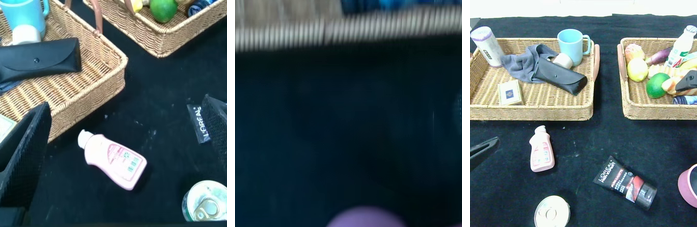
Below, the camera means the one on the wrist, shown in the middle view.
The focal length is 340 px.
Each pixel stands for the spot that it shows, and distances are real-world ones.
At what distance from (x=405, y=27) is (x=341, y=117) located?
0.101 m

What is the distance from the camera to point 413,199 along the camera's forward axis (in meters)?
0.288

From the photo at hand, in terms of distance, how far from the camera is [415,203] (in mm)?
289

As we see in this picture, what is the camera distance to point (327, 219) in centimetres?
28.9

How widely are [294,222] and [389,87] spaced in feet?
0.459

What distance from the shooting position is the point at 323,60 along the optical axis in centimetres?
26.0

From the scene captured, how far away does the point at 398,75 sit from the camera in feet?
0.870

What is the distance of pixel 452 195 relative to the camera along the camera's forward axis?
28.8 cm

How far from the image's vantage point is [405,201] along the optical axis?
288 mm

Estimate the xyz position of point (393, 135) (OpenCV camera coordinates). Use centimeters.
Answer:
(3.5, 1.7, 27.5)

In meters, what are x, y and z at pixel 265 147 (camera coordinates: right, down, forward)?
(-0.069, 0.028, 0.273)

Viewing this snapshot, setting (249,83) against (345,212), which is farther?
(345,212)

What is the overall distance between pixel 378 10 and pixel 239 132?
14.7 cm

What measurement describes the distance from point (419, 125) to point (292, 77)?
4.21 inches

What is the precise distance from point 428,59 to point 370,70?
4.4cm

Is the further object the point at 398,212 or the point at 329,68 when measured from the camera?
the point at 398,212

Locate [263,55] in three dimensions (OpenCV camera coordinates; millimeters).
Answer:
(-67, -45, 257)

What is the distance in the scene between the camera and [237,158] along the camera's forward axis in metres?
0.274

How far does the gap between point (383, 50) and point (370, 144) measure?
7.5cm

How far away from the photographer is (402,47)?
260mm

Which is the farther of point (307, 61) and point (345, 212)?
point (345, 212)
